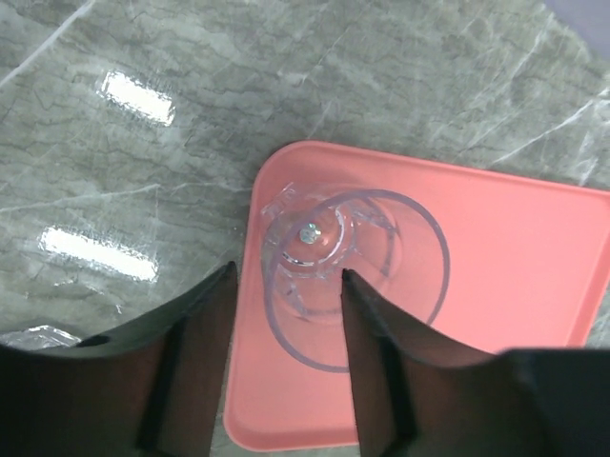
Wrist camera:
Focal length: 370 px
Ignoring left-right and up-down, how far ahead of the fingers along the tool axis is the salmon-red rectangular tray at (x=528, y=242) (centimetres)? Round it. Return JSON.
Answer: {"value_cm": 10}
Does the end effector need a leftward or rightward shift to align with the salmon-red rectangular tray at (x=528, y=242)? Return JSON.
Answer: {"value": "right"}
